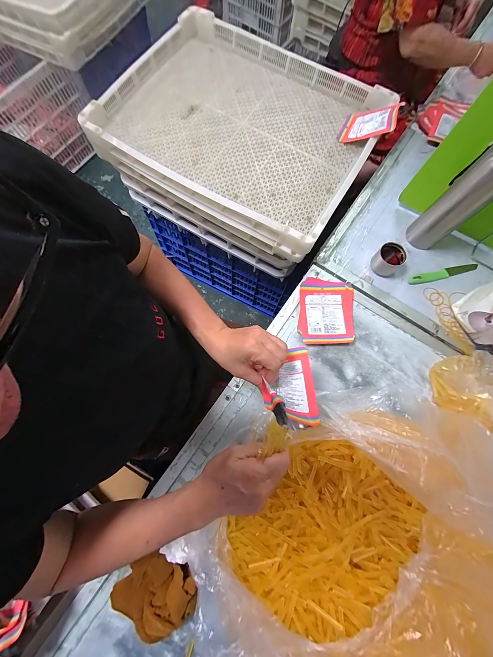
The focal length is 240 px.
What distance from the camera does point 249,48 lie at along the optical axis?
72.9cm

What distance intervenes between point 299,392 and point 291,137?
2.184ft

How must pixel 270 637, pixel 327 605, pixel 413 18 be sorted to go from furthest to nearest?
1. pixel 413 18
2. pixel 327 605
3. pixel 270 637

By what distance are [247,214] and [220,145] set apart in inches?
9.22

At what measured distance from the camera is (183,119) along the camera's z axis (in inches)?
25.80

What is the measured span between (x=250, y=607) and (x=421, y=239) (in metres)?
0.796

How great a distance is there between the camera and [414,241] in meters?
0.627

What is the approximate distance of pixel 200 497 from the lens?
0.299 metres

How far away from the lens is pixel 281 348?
14.32 inches

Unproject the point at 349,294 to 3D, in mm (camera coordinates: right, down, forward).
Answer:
(235, -77, 566)

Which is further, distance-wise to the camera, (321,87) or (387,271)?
(321,87)

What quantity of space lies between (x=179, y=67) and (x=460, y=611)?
4.092 feet

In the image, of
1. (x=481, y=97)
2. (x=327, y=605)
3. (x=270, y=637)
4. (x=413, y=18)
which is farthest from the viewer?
(x=413, y=18)

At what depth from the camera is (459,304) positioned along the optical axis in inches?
22.85

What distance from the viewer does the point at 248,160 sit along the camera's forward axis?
0.639 metres

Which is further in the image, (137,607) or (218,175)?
(218,175)

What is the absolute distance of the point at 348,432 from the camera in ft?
1.389

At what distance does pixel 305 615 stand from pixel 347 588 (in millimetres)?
78

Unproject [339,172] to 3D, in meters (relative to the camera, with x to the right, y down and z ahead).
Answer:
(0.237, -0.399, 0.642)

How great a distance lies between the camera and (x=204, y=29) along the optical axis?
0.707m

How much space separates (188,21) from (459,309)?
104.5 cm

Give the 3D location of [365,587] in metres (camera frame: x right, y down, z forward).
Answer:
(0.188, 0.411, 0.380)

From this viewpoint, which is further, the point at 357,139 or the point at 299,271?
the point at 299,271
